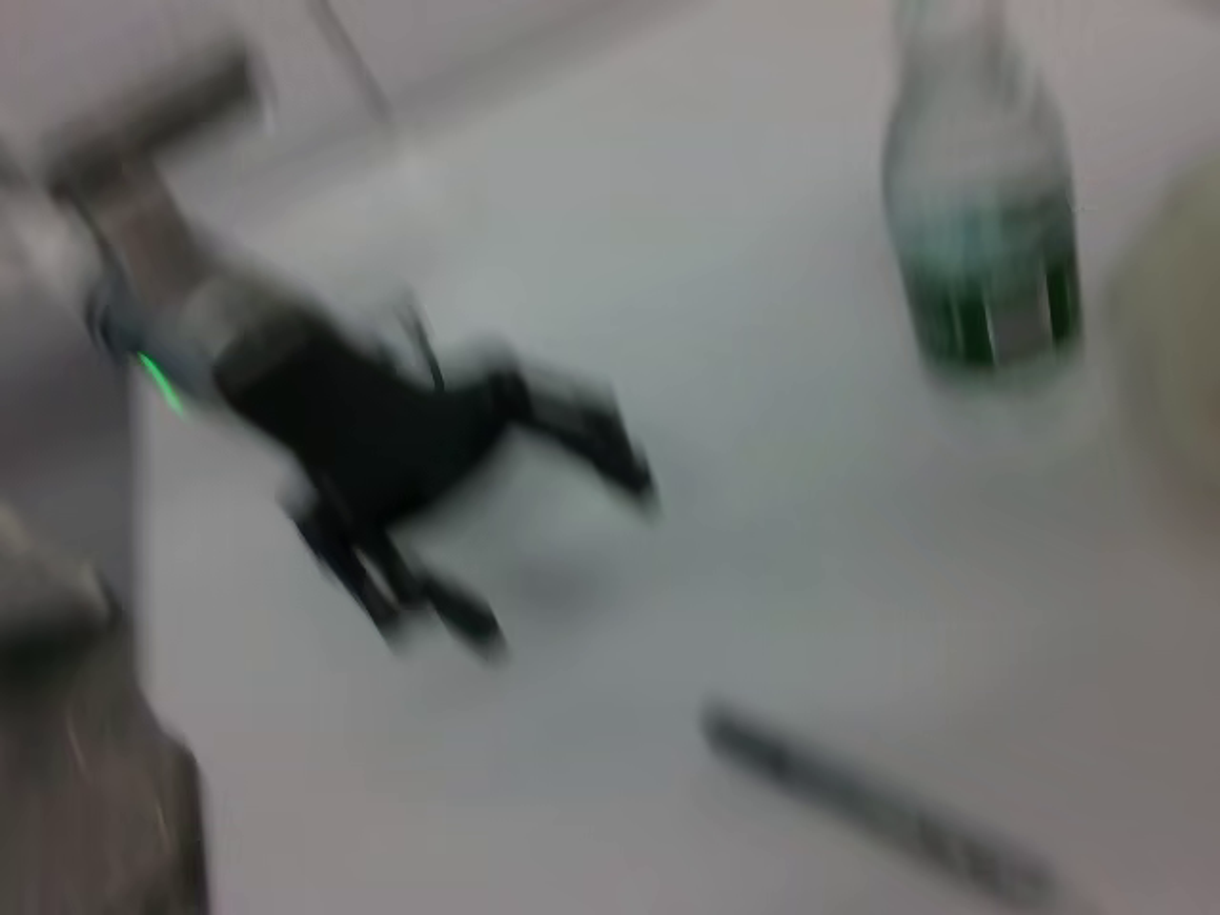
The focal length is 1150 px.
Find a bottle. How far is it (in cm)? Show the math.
Position in the image: (976, 147)
Edge pixels: (884, 191), (1070, 177)
Apparent span = sqrt((1070 - 884)^2 + (191 - 177)^2) = 187 px
True span: about 5.7 cm
Distance = focal length * true span / apparent span = 1150 * 5.7 / 187 = 35.1 cm
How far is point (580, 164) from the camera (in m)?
0.64
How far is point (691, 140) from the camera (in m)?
0.62
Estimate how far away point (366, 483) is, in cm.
35.9
